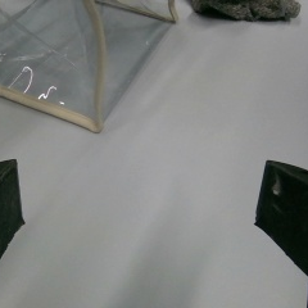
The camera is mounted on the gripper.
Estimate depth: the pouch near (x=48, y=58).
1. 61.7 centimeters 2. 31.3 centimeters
2.
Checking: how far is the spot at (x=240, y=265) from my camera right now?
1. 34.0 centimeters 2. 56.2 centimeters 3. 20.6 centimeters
3.
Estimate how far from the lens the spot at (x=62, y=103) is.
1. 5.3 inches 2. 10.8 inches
2.
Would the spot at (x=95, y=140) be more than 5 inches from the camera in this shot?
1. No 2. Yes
2.
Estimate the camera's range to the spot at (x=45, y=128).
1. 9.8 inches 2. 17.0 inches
1.
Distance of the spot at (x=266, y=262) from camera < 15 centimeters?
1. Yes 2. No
2.
